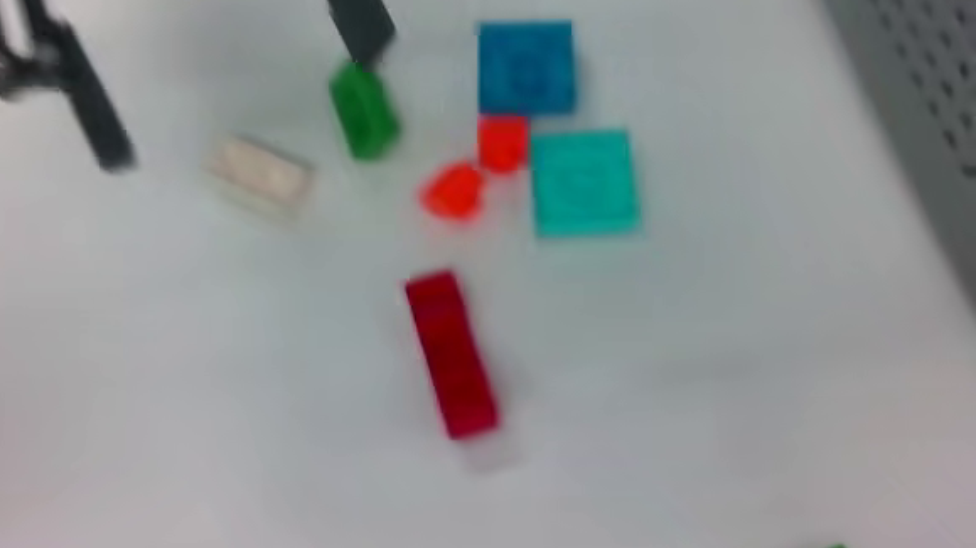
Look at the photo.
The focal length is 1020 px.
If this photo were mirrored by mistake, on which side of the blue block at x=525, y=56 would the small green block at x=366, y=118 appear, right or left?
right
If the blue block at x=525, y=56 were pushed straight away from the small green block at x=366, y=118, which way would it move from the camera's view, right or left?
right
